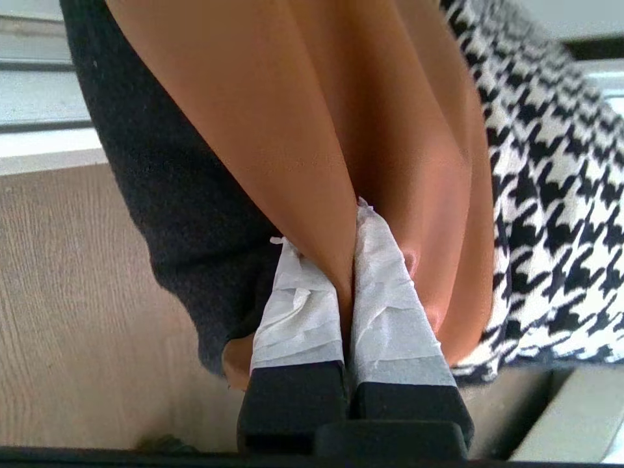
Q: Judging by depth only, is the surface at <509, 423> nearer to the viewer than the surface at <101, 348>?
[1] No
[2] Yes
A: 1
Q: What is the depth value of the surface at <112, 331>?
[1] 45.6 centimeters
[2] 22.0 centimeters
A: 1
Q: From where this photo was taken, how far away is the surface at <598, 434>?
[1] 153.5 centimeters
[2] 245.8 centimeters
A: 1
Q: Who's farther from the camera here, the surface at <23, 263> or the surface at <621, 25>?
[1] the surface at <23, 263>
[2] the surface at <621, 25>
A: 2
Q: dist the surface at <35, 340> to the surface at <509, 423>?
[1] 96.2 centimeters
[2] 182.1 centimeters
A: 2
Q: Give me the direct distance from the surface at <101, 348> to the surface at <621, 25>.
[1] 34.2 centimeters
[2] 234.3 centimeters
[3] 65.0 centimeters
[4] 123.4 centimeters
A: 3
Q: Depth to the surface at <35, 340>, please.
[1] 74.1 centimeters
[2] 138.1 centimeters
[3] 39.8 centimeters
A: 3
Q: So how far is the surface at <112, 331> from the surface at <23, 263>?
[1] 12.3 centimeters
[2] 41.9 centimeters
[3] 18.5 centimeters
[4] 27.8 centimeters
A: 1
